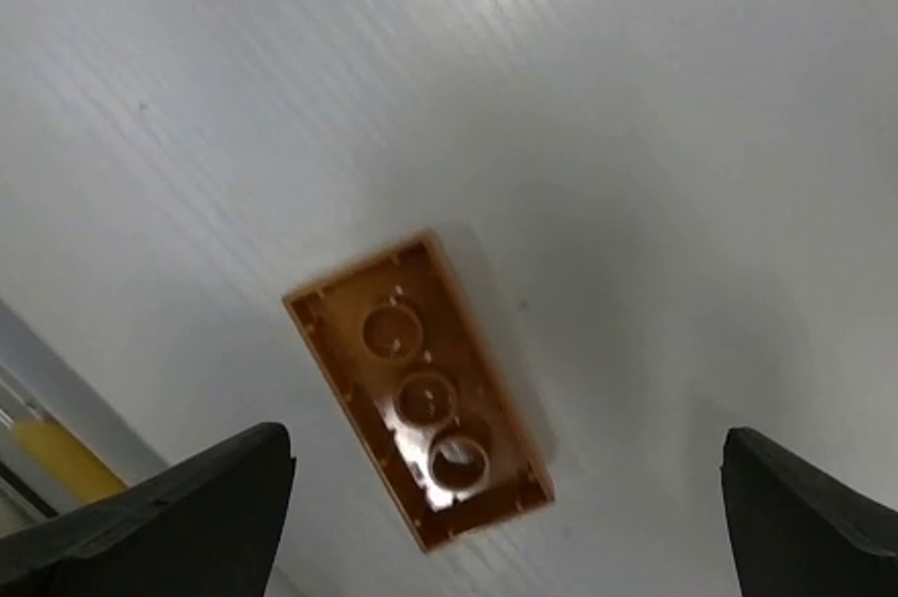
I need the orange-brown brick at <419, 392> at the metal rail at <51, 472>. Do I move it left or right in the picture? Left
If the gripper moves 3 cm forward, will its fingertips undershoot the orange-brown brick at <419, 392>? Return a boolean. False
